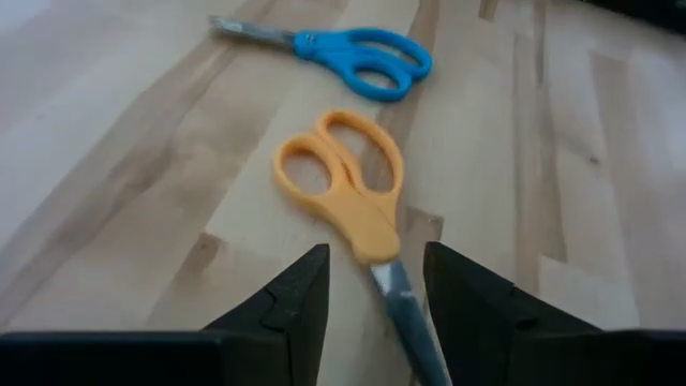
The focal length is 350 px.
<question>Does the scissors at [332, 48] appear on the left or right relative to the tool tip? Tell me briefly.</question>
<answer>I'm going with left.</answer>
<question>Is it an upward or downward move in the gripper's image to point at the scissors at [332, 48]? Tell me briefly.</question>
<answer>Up, as the camera sees it.</answer>
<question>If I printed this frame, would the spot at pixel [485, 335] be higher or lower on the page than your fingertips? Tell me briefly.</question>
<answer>The spot at pixel [485, 335] is lower in the frame.</answer>
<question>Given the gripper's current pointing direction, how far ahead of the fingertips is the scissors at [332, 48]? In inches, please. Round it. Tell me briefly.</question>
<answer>Looks like 4 in.</answer>
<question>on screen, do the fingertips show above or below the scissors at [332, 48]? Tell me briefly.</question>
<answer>In the photo, the fingertips are below the scissors at [332, 48].</answer>
